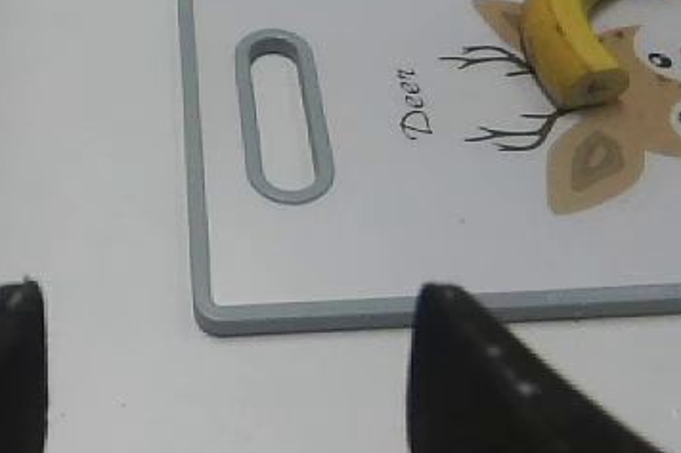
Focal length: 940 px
the board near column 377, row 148 left or right of hand:
right
axial distance tip to the banana (cm):
31
the board forward separation from the gripper tips along the approach axis (cm):
31
the banana lateral side relative to the gripper:
right
